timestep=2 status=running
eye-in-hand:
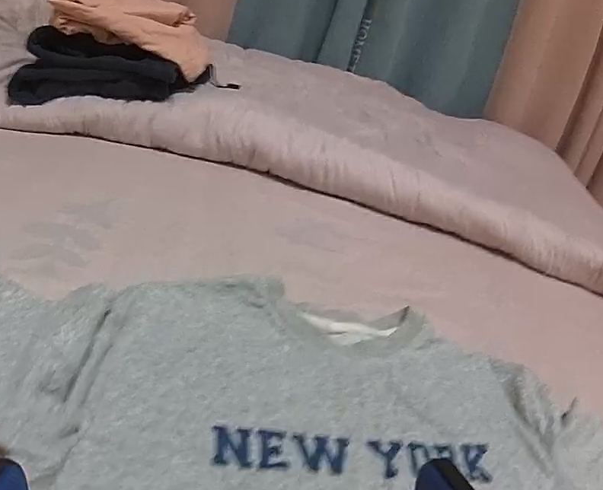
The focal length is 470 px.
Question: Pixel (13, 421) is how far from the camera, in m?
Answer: Approx. 0.198 m

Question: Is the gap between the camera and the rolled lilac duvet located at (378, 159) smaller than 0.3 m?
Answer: No

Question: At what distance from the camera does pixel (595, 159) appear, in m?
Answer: Approx. 1.436 m

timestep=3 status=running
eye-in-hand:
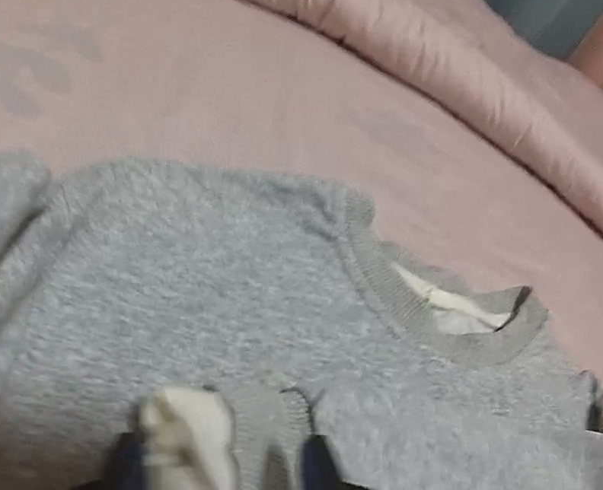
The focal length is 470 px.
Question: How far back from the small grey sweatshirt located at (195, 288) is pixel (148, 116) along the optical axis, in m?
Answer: Approx. 0.066 m

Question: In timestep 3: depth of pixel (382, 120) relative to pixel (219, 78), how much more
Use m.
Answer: Approx. 0.072 m

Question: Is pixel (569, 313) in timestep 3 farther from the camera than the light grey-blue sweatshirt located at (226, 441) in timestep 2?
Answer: Yes

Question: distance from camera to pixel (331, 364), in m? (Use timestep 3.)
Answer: Approx. 0.184 m

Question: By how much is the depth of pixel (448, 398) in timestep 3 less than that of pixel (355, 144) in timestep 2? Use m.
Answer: 0.498 m

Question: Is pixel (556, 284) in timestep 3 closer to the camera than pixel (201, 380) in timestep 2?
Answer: No

